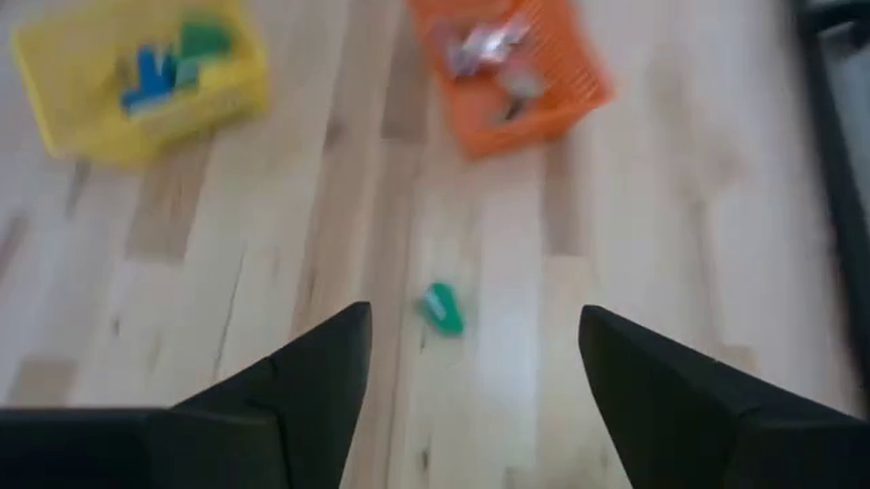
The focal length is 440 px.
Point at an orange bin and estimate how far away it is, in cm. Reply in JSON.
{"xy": [563, 59], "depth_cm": 34.3}
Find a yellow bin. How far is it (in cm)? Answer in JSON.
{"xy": [74, 46], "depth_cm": 33.6}
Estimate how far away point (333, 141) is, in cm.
35.8
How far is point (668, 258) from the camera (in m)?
0.334
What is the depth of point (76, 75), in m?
0.345
